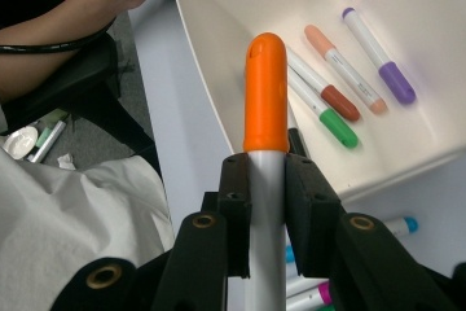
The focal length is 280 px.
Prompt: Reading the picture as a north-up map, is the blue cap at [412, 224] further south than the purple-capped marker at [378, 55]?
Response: Yes

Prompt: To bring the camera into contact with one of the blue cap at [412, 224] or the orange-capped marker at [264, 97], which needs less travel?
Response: The orange-capped marker

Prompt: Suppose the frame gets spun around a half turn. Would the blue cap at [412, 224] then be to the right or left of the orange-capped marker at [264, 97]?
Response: Left

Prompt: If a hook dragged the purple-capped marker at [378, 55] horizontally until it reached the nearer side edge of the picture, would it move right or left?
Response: Right

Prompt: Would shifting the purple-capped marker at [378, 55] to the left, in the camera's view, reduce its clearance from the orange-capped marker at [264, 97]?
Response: Yes

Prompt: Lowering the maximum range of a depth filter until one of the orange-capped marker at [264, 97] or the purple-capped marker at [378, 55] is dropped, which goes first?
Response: The purple-capped marker

